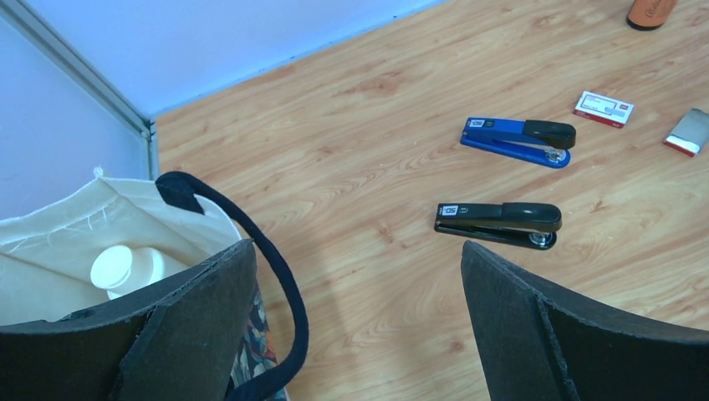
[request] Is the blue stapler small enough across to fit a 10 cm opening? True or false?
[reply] True.
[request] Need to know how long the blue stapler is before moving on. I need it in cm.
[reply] 14.0 cm.
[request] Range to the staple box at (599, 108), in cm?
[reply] 52.7 cm.
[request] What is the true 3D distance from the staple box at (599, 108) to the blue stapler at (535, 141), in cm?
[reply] 13.4 cm.
